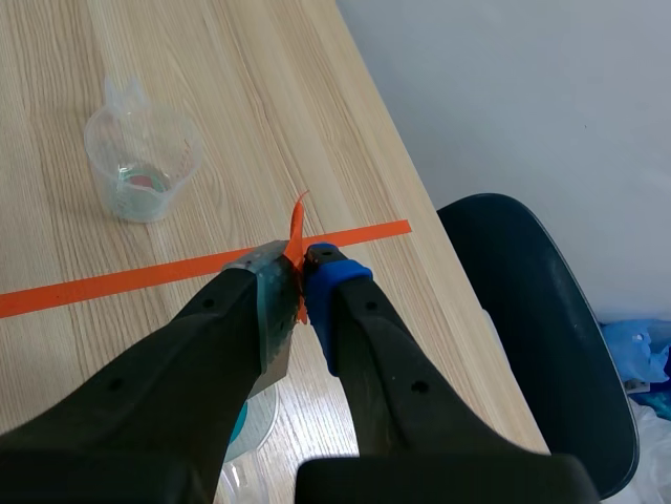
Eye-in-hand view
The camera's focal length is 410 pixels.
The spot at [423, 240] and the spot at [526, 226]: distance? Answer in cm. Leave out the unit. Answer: 15.2
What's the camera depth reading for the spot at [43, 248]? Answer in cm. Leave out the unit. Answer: 36.1
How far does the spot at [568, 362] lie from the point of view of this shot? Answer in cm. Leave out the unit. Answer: 55.2
